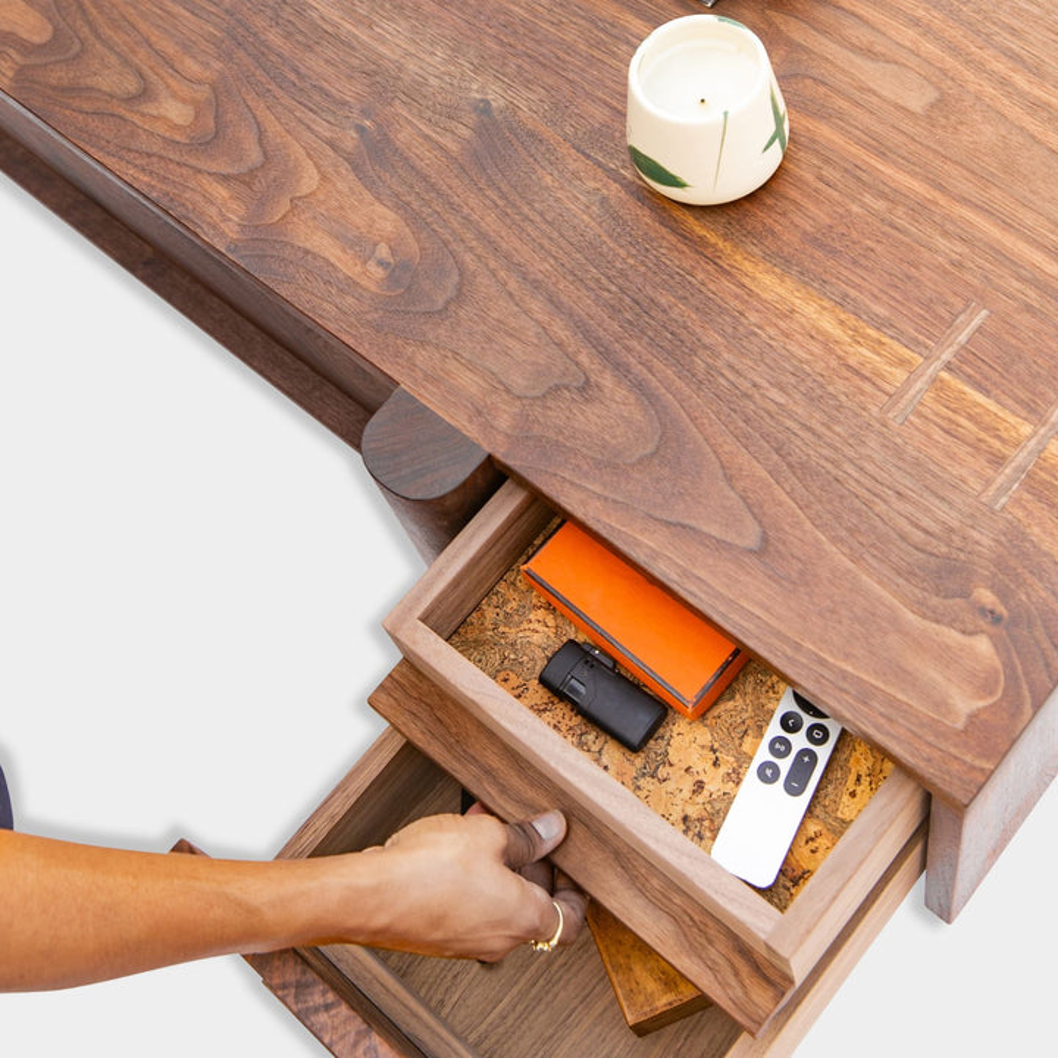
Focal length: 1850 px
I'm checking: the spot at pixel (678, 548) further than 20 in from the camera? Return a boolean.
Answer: true
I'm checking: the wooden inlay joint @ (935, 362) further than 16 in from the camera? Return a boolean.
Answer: true
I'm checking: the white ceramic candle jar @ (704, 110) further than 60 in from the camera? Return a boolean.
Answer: false
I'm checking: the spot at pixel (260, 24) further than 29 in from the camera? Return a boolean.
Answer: true
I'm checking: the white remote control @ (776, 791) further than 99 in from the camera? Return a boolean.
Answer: false
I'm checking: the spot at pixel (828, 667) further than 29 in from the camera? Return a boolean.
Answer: true
